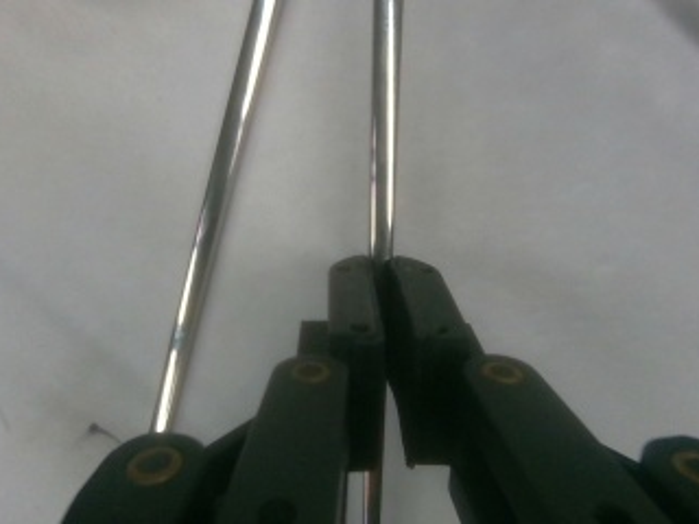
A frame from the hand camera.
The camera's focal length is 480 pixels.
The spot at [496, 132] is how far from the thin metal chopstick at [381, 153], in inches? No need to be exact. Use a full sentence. The thin metal chopstick at [381, 153] and the spot at [496, 132] are 1 inch apart.
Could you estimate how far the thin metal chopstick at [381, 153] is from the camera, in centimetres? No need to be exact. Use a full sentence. From the lens, the thin metal chopstick at [381, 153] is about 12 centimetres away.
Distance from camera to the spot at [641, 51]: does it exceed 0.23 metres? Nope
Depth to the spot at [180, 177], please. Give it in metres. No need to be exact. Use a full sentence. The z-distance from the camera to the spot at [180, 177] is 0.12 metres.
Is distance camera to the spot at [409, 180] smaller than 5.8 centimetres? Nope
